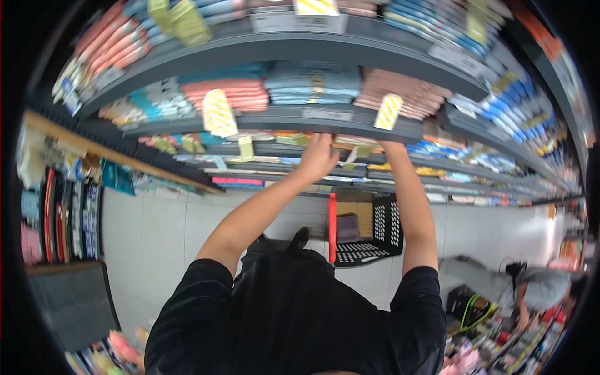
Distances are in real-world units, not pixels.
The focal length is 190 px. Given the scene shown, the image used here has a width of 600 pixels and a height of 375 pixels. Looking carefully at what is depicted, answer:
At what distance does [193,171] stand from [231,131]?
0.79 metres

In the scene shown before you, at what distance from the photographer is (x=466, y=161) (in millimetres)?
571

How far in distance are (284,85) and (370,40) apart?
0.18 metres

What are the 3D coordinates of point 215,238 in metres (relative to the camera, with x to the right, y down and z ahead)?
(-0.162, 0.081, 0.303)

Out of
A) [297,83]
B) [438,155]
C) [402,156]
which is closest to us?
[297,83]

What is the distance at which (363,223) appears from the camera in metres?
1.50

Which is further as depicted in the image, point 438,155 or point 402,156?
point 438,155

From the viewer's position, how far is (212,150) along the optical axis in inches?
23.75

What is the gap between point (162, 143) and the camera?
522mm

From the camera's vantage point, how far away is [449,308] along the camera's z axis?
1.64 m

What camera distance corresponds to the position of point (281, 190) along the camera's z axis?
1.305 ft

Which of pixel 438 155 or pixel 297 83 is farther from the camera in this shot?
pixel 438 155

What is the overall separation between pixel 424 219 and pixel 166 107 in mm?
633

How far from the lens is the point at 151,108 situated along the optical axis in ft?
1.08

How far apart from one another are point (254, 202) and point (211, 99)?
0.22m

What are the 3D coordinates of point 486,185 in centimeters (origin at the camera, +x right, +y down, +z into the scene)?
(126.4, -4.6, 91.3)

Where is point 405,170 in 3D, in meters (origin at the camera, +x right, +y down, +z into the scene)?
(0.225, -0.051, 0.403)

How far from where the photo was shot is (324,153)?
433 mm

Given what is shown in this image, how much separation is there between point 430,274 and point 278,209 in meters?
0.33

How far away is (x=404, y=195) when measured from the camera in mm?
405

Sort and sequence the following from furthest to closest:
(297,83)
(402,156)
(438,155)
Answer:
(438,155) > (402,156) > (297,83)

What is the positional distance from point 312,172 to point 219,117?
0.23 meters
